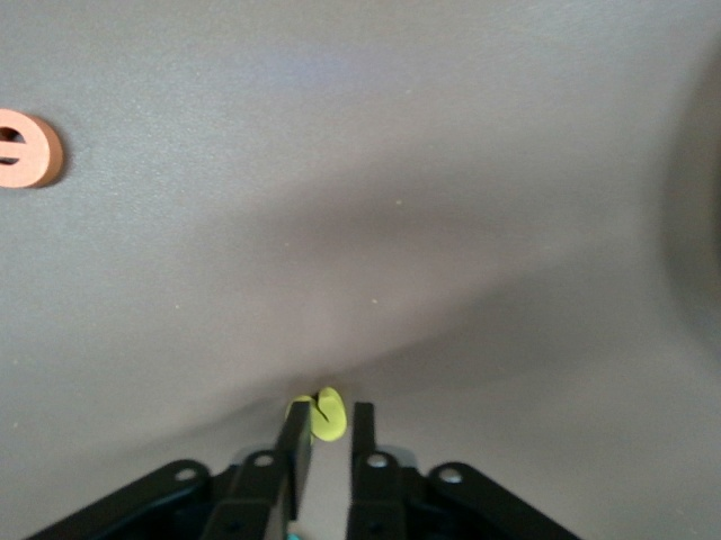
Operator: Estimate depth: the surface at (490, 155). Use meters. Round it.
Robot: That's 0.17 meters.
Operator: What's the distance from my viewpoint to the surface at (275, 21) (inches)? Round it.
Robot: Looks like 6 inches.
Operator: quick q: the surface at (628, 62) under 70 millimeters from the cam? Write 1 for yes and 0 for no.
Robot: 0
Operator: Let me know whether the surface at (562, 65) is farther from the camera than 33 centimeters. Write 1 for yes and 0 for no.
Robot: 0
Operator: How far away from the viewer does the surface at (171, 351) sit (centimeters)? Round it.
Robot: Close to 17 centimeters.
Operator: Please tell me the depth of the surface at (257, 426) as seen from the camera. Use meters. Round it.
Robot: Depth: 0.18 meters.
